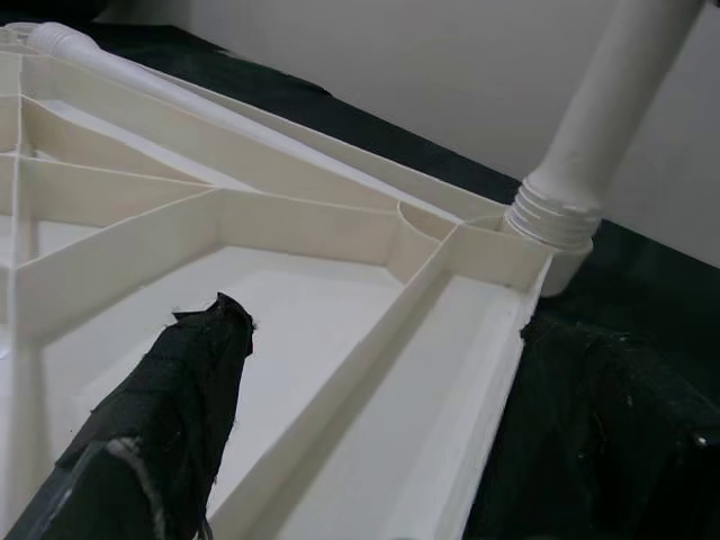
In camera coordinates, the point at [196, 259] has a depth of 26.3 centimeters.
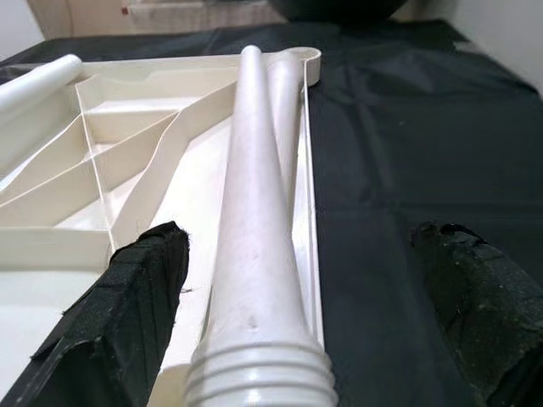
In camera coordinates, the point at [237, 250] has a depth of 14.2 centimeters.
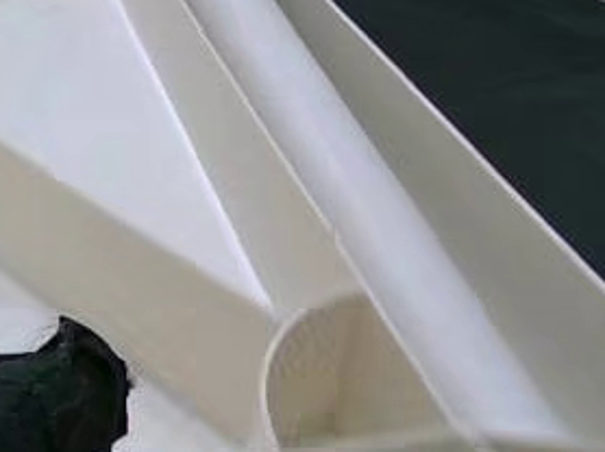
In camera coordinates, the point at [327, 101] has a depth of 23.3 centimeters.
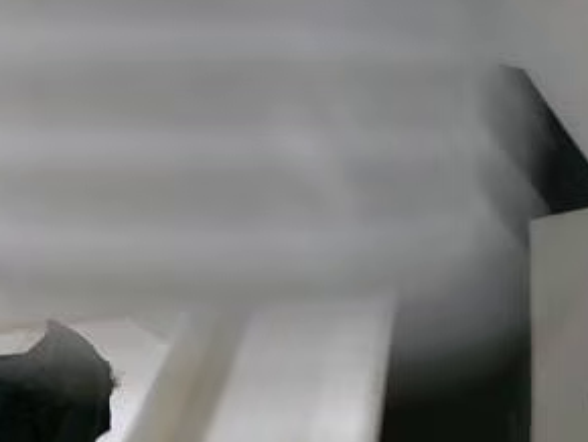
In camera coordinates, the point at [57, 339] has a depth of 9.0 centimeters.
